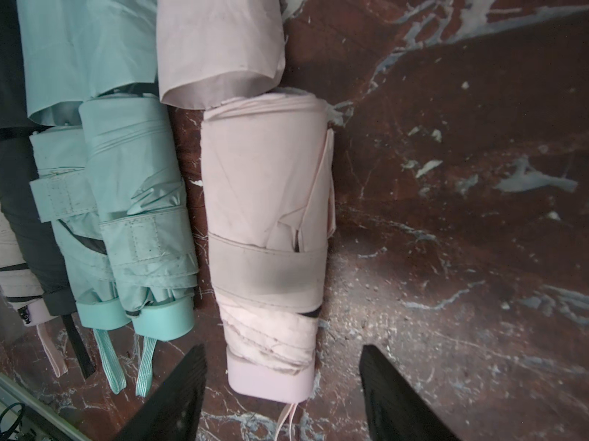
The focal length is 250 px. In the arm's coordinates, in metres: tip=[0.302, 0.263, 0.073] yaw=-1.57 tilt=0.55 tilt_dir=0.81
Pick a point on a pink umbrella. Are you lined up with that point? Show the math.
Pink umbrella: at (266, 210)
Where the gripper would land: (310, 316)
Gap right in the picture ≈ -0.018 m
Gap up in the picture ≈ 0.051 m
Picture right, in the arm's axes = (cos(yaw), sin(yaw)) = (cos(-1.57), sin(-1.57)) = (0.001, -1.000)
Picture up, in the arm's axes = (-sin(yaw), cos(yaw)) = (1.000, 0.001)
Move = gap right × picture right + gap up × picture up = -0.018 × (0.001, -1.000) + 0.051 × (1.000, 0.001) = (0.051, 0.018) m
Target = tip + move = (0.302, 0.263) + (0.051, 0.018) = (0.353, 0.281) m
Length of the move = √(0.051² + 0.018²) = 0.054 m
Lined up (within 0.02 m)? 0.054 ≥ 0.02, so no
